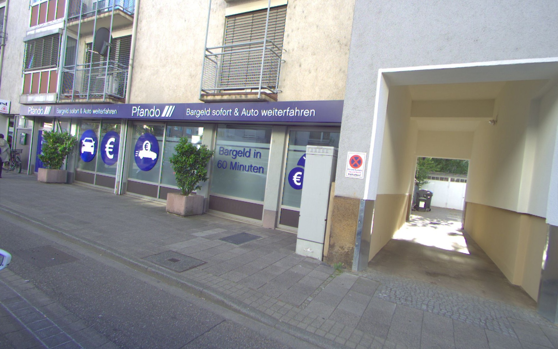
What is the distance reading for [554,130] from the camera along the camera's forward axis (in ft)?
13.5

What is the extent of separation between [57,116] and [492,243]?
48.2 feet

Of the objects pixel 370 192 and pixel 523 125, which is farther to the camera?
pixel 523 125

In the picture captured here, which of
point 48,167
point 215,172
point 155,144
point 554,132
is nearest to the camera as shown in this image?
point 554,132

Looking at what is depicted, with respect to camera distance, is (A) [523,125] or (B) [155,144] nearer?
(A) [523,125]

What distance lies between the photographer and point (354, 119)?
4.66 m

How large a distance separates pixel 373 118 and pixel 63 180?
11.6 metres

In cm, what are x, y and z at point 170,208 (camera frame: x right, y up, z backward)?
(-281, -65, -733)

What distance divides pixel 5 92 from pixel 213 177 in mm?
13957

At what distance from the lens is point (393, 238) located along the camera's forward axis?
8.11 meters

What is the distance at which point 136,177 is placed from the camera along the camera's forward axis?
954cm

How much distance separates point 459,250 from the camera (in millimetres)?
7524

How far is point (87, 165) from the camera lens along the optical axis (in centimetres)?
1183

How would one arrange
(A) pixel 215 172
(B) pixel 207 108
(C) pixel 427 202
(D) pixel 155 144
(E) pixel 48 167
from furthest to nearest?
(C) pixel 427 202, (E) pixel 48 167, (D) pixel 155 144, (A) pixel 215 172, (B) pixel 207 108

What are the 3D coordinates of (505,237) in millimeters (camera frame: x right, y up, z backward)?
(4611, -1086, -5866)

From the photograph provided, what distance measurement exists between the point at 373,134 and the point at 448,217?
15886 millimetres

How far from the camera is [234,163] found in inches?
321

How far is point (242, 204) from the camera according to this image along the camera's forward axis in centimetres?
743

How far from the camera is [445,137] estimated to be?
13.0 m

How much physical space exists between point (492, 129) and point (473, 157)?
12.9 feet

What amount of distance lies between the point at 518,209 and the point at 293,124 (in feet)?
14.6

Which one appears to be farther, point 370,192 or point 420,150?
point 420,150

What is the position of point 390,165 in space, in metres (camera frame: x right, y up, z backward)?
(2.43, 0.36, -6.32)
